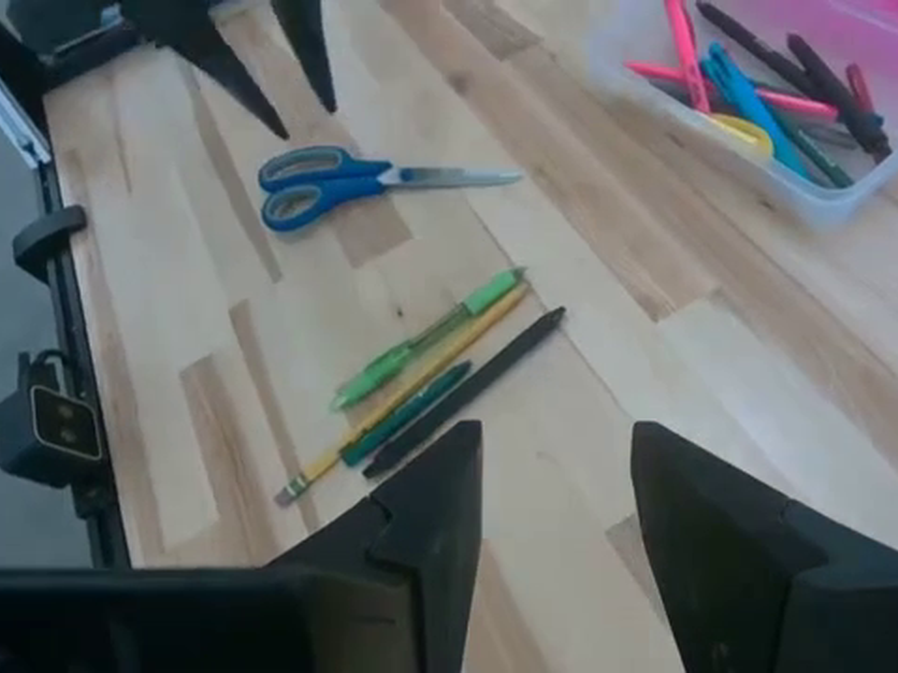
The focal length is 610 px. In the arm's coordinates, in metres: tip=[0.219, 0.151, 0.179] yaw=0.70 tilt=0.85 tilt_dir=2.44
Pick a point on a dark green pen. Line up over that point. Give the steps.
Dark green pen: pixel (410, 410)
Going straight down, the gripper lands at: (602, 573)
Error right in the image ≈ -0.101 m
Error up in the image ≈ 0.089 m
Image right, in the arm's axes = (cos(yaw), sin(yaw)) = (cos(0.70), sin(0.70)) = (0.765, 0.644)
Image up, in the arm's axes = (-sin(yaw), cos(yaw)) = (-0.644, 0.765)
Move = error right × image right + error up × image up = -0.101 × (0.765, 0.644) + 0.089 × (-0.644, 0.765) = (-0.135, 0.003) m
New position = tip + move = (0.219, 0.151) + (-0.135, 0.003) = (0.084, 0.154) m
Length of the move = √((-0.135)² + 0.003²) = 0.135 m
Lined up before the move (within 0.02 m)? 0.135 ≥ 0.02, so no
